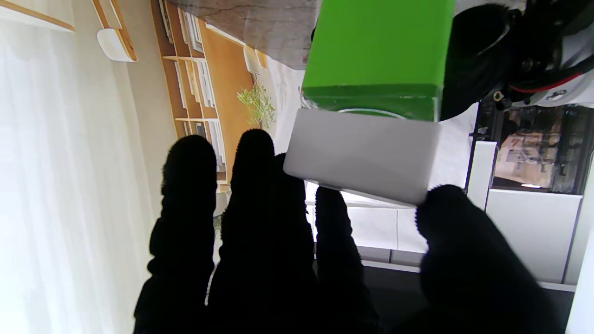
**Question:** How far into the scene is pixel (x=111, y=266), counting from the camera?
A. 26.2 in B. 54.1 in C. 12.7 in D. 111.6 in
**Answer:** C.

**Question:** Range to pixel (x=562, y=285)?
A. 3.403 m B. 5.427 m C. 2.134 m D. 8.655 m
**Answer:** A.

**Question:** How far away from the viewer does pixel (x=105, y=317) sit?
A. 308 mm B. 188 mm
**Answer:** A.

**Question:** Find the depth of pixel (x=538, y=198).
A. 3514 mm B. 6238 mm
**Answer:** A.

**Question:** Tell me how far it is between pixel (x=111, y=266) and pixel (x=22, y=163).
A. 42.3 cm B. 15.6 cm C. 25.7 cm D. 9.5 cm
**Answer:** B.

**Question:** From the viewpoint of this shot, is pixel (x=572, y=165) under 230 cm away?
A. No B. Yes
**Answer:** A.

